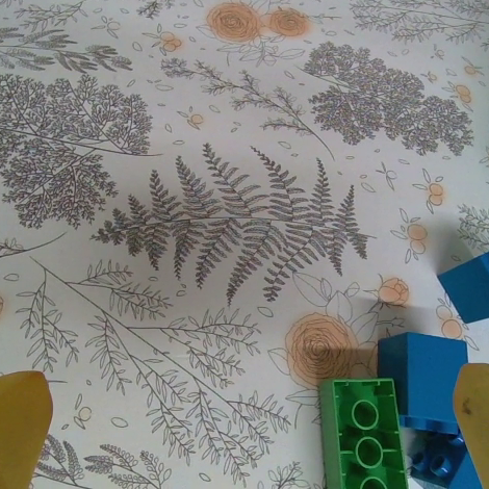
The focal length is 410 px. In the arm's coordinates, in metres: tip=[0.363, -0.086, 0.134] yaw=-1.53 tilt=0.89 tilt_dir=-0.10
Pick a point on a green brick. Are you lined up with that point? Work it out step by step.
Green brick: at (362, 437)
Where the gripper would land if lowered straight down: (209, 406)
Error right in the image ≈ 0.069 m
Error up in the image ≈ -0.015 m
Image right, in the arm's axes = (cos(yaw), sin(yaw)) = (cos(-1.53), sin(-1.53)) = (0.041, -0.999)
Image up, in the arm's axes = (-sin(yaw), cos(yaw)) = (0.999, 0.041)
Move = error right * image right + error up * image up = 0.069 * (0.041, -0.999) + (-0.015) * (0.999, 0.041) = (-0.012, -0.070) m
Target = tip + move = (0.363, -0.086) + (-0.012, -0.070) = (0.351, -0.156) m
Distance to move = sqrt((-0.012)^2 + (-0.070)^2) = 0.071 m
Lined up (within 0.02 m)? 0.071 >= 0.02, so no
